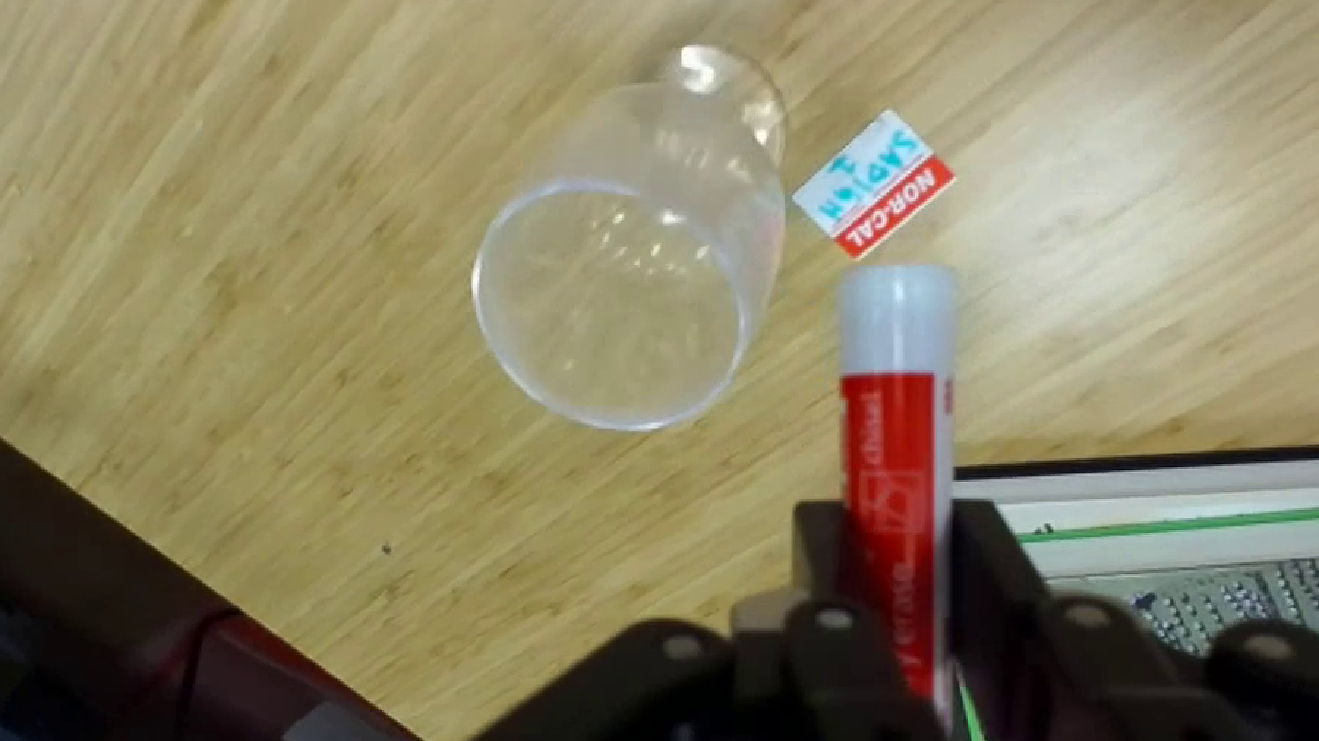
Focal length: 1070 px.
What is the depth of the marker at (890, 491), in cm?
16.0
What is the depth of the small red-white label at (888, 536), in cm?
15.3
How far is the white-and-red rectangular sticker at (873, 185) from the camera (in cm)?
40.5
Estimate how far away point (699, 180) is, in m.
0.289
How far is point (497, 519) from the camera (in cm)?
55.7
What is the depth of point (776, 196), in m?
0.328
